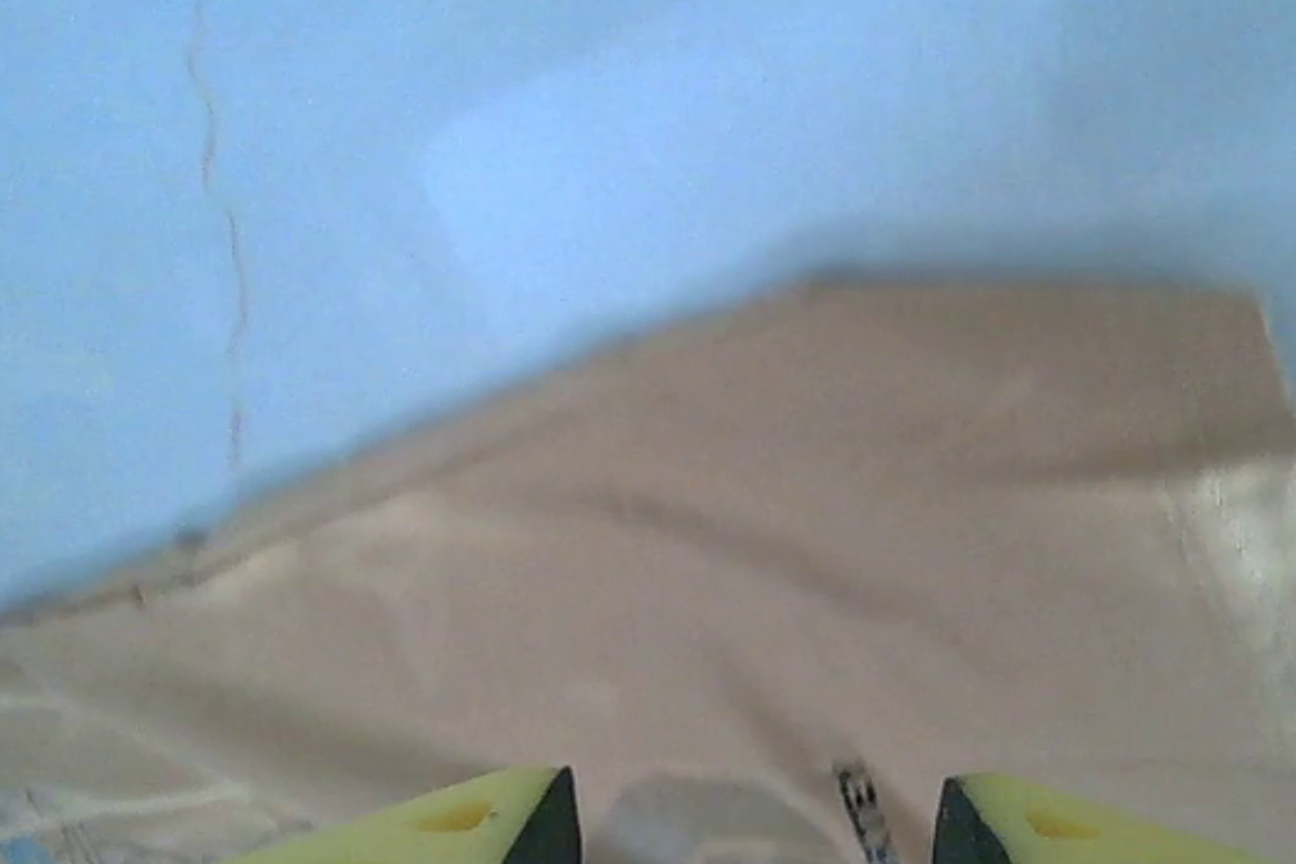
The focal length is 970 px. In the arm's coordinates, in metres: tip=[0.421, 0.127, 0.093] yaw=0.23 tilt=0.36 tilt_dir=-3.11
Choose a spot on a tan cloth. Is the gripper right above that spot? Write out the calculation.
Tan cloth: pixel (897, 519)
Spot straight below the gripper: (916, 503)
Error right in the image ≈ -0.003 m
Error up in the image ≈ -0.003 m
Image right, in the arm's axes = (cos(yaw), sin(yaw)) = (cos(0.23), sin(0.23)) = (0.974, 0.228)
Image up, in the arm's axes = (-sin(yaw), cos(yaw)) = (-0.228, 0.974)
Move = error right × image right + error up × image up = -0.003 × (0.974, 0.228) + (-0.003) × (-0.228, 0.974) = (-0.002, -0.004) m
Target = tip + move = (0.421, 0.127) + (-0.002, -0.004) = (0.419, 0.123) m
Length of the move = √((-0.002)² + (-0.004)²) = 0.004 m
Lined up (within 0.02 m)? 0.004 < 0.02, so yes
